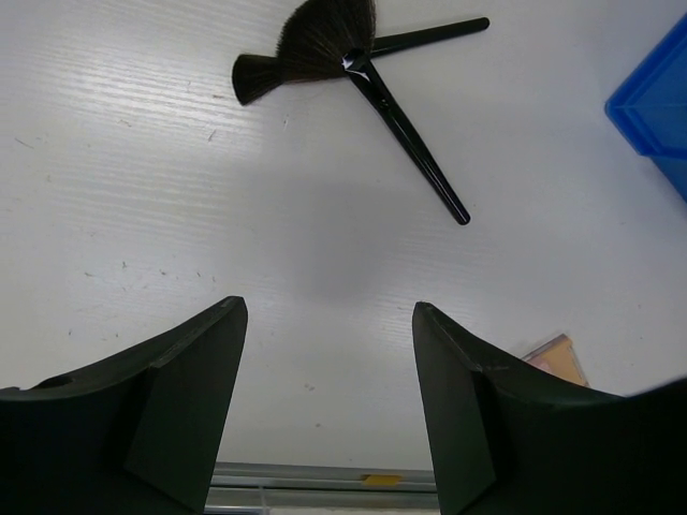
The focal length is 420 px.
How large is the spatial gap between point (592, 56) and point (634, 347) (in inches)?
10.42

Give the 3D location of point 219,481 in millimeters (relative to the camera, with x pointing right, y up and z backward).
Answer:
(-112, -198, -378)

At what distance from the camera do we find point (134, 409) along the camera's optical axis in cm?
7.5

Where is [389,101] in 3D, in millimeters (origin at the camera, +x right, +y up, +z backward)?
(30, 107, -281)

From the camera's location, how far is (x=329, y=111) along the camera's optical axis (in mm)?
287

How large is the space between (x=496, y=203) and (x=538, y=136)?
0.057 metres

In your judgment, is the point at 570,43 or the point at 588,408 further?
the point at 570,43

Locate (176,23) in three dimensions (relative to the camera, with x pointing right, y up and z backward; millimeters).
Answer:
(-103, 147, -257)

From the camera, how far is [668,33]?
30.0cm

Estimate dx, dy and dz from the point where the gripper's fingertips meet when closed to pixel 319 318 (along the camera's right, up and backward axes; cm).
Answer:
(-1.3, -2.8, -18.6)

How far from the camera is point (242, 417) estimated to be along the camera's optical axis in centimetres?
35.4

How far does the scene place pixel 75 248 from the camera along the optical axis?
11.42 inches

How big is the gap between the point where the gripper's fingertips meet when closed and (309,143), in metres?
0.174

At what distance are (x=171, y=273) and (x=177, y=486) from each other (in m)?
0.234

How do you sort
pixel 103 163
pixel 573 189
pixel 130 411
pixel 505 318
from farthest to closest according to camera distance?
pixel 505 318, pixel 573 189, pixel 103 163, pixel 130 411

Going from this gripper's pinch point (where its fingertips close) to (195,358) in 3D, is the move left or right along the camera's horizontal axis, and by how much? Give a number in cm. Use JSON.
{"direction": "left", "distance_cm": 3.0}

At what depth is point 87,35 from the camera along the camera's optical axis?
252mm

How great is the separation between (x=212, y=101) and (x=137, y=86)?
4.6cm

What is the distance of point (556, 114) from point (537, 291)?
5.63 inches

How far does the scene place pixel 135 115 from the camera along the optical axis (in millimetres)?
270

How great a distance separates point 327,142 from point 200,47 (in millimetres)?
99

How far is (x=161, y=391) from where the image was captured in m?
0.085

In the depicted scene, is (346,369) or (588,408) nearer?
(588,408)

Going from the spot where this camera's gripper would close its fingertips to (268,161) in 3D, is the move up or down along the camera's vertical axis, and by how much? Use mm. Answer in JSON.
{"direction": "up", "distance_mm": 86}

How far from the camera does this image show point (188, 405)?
9.9cm

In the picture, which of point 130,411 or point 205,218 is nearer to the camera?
point 130,411

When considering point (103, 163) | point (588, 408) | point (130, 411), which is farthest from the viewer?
point (103, 163)
